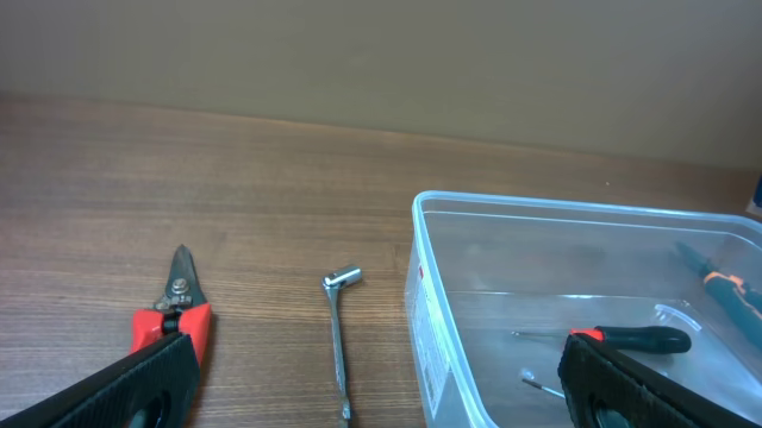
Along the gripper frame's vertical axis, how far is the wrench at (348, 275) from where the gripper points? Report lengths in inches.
4.6 in down.
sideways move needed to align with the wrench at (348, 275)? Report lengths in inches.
1.1 in left.
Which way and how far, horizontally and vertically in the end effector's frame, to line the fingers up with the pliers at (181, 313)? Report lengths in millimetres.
143 mm left; 111 mm down.
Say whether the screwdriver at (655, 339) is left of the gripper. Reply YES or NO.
NO.
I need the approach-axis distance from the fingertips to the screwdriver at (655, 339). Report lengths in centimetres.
16.4 cm.
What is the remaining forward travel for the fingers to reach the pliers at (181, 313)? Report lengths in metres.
0.144 m.
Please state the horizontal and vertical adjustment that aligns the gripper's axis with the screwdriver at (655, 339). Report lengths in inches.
8.8 in right; 6.1 in down.
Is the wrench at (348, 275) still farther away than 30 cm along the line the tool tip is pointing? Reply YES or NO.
NO.
